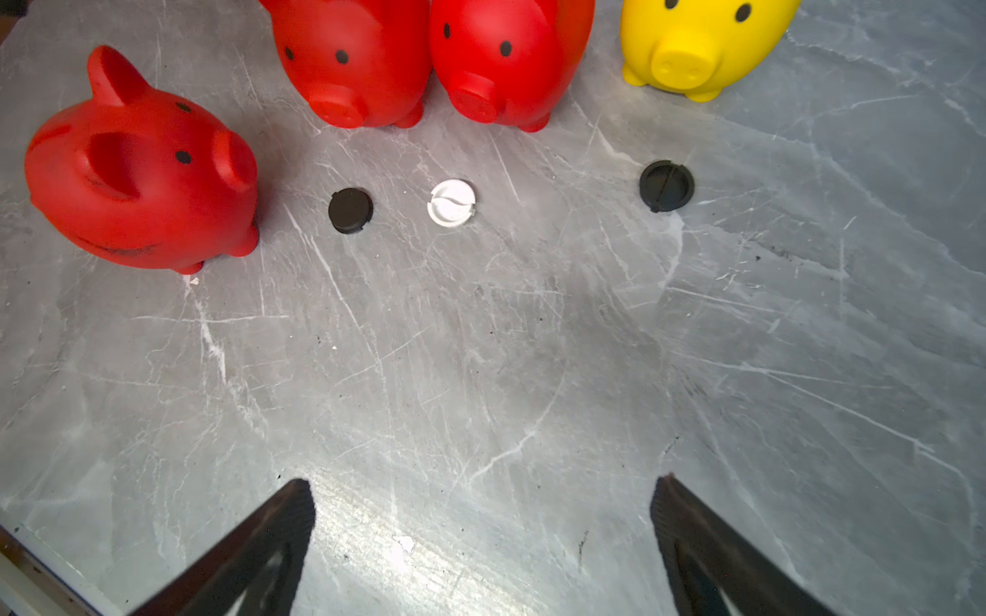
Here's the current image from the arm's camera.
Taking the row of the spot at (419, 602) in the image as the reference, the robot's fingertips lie above it.
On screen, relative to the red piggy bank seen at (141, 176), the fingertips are lower.
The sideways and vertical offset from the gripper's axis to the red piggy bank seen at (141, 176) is 194mm to the left and 60mm up.
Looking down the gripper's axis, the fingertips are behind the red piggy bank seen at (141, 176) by 139mm.
